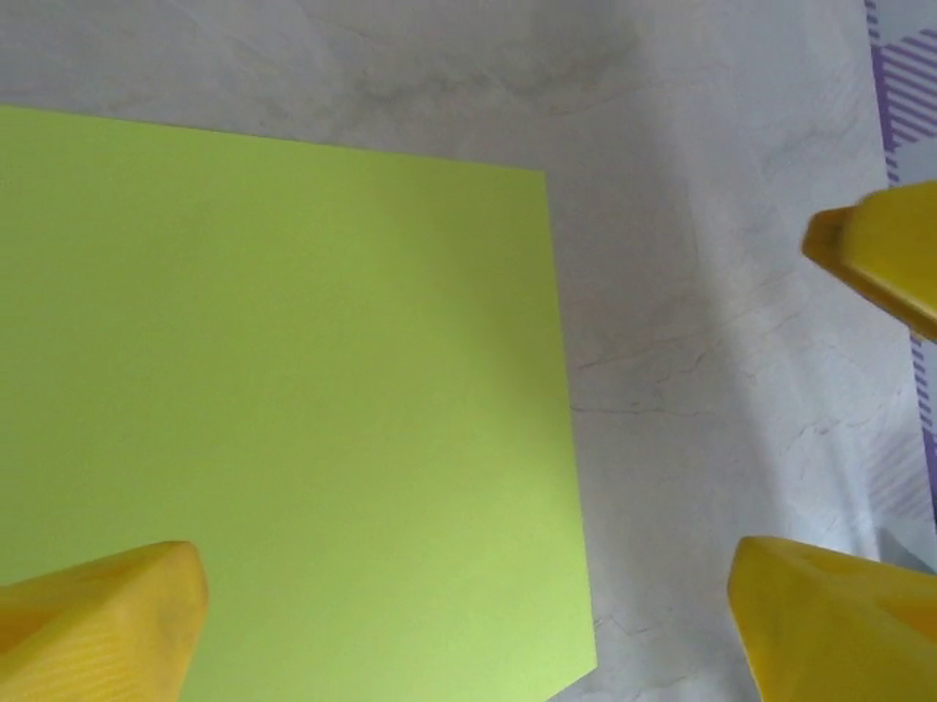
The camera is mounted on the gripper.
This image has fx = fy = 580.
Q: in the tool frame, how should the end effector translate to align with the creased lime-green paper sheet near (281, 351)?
left by 4.8cm; up by 0.6cm
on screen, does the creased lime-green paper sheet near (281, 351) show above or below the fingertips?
above
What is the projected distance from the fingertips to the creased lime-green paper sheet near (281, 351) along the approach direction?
6.9cm
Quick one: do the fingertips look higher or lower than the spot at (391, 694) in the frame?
higher
